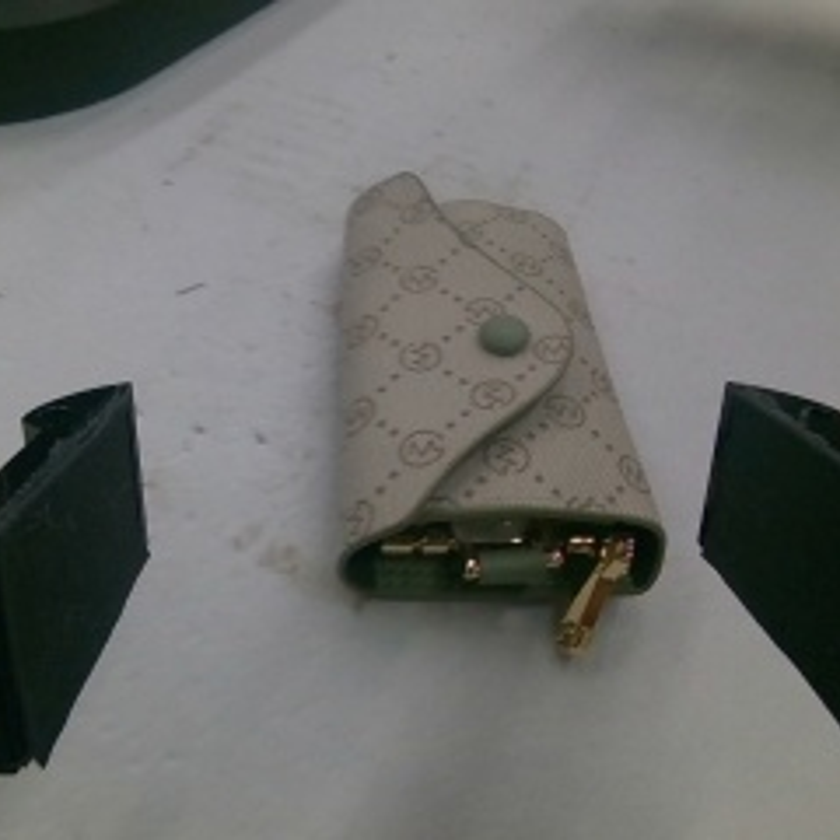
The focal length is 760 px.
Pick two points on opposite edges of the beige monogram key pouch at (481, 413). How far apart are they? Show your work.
Real size ≈ 5.8 cm
Endpoints: (344, 413), (621, 413)
Size in pixels = 621 − 344 = 277 px
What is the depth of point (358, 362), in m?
0.17
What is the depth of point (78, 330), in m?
0.19
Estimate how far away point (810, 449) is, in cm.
8.4
